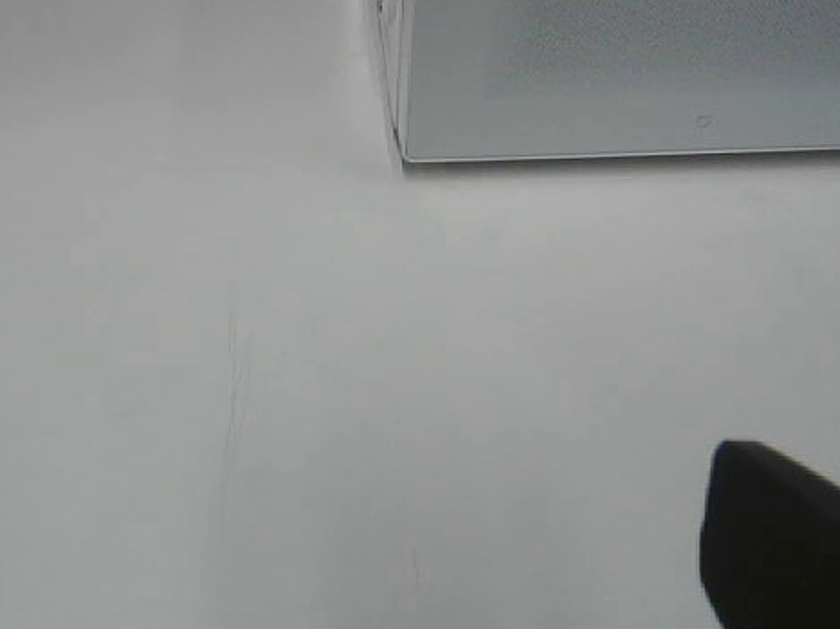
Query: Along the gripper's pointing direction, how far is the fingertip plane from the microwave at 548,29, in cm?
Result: Around 40.4 cm to go.
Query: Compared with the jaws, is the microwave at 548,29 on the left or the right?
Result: Right!
